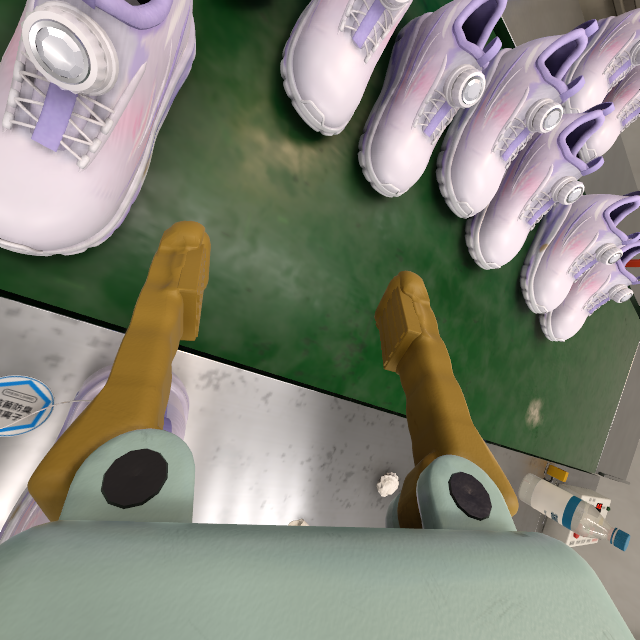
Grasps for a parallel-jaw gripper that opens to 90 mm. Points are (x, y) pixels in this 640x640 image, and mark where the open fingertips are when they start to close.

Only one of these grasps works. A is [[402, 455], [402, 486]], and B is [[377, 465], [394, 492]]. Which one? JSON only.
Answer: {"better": "B", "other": "misses"}

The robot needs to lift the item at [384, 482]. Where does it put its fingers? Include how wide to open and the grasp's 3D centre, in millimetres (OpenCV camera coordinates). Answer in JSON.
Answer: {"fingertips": [[373, 499], [395, 464]], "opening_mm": 58, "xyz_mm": [97, 243, 462]}

